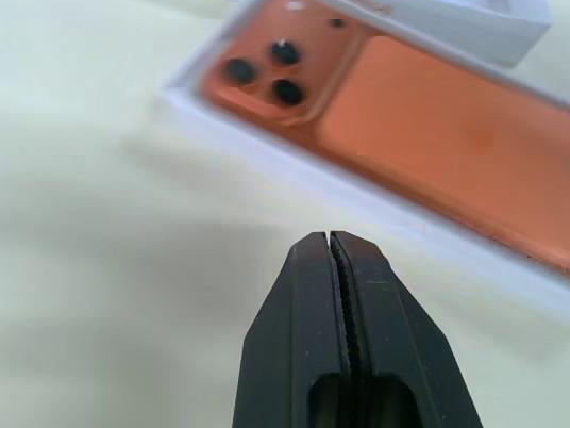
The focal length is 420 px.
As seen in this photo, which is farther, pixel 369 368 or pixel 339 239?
pixel 339 239

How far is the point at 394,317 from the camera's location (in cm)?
6.5

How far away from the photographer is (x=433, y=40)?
0.584 feet

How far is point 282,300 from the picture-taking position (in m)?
0.071

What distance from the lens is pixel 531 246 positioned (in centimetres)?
12.9

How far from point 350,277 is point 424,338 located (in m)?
0.016

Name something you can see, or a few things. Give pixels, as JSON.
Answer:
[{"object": "shallow white box", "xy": [269, 143]}]

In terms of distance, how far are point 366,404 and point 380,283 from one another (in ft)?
0.065

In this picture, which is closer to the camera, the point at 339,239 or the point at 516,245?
the point at 339,239

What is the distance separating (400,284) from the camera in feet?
0.241

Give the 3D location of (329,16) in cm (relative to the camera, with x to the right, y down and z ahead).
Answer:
(1.8, -8.3, 17.4)

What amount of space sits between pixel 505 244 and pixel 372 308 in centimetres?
8.6

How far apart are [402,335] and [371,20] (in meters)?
0.154

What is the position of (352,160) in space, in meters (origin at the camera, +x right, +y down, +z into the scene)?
(0.022, -0.018, 0.139)

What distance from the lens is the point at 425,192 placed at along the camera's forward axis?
134mm

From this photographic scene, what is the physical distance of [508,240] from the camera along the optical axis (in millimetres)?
130

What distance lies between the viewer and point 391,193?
5.39 inches

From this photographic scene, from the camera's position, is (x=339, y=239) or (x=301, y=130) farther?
(x=301, y=130)
